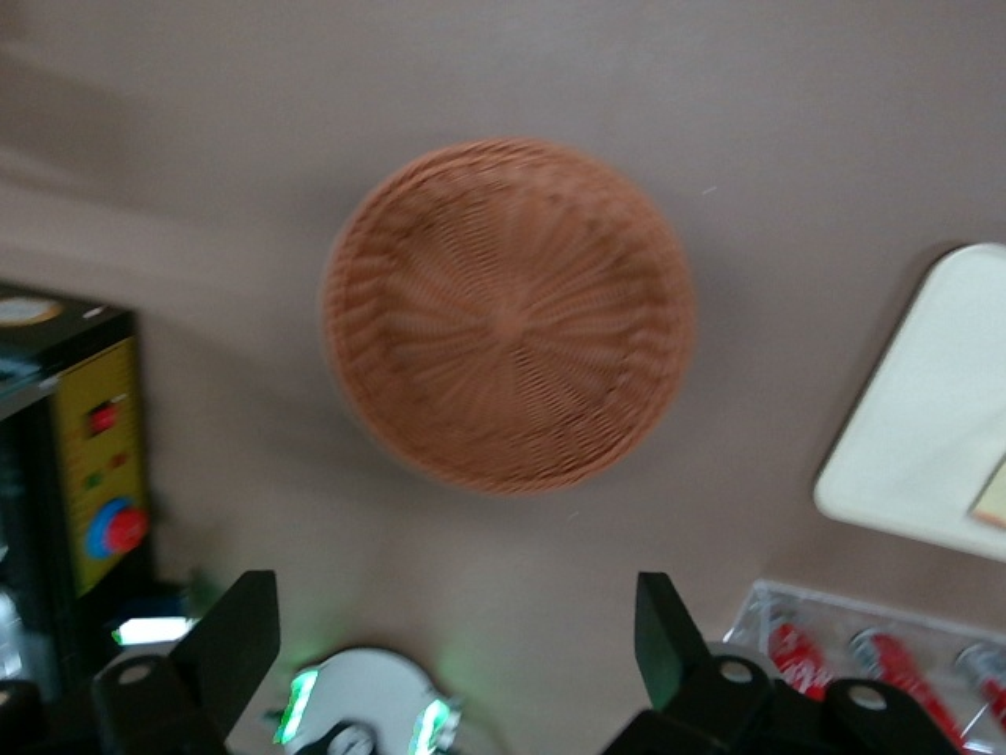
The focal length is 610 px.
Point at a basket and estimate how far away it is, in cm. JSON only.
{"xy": [508, 315], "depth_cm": 52.4}
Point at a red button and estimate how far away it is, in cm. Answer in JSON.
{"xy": [126, 529], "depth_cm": 58.2}
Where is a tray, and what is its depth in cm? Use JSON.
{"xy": [929, 427], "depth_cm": 54.3}
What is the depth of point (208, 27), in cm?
46.4
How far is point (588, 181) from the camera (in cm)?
43.9
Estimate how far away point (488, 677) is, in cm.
71.9
